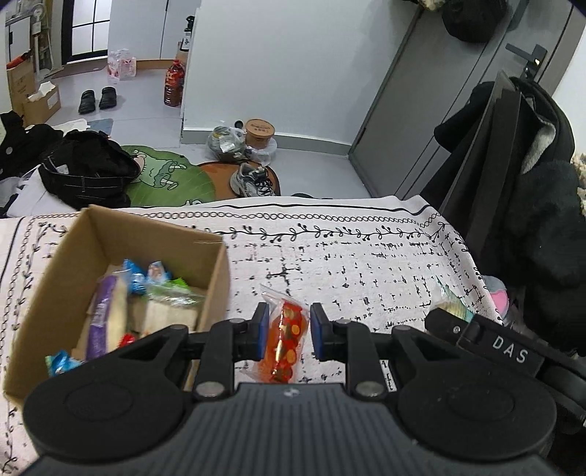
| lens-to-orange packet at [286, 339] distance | 14.1 cm |
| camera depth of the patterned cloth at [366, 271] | 34.9 cm |
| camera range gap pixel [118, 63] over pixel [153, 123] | 18.2 cm |
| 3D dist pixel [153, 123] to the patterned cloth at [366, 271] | 136.4 cm |
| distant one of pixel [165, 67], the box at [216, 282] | Pixel [165, 67] |
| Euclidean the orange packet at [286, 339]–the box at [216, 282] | 8.6 cm |
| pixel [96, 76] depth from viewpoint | 146.6 cm |
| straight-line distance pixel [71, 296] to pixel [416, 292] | 42.6 cm |
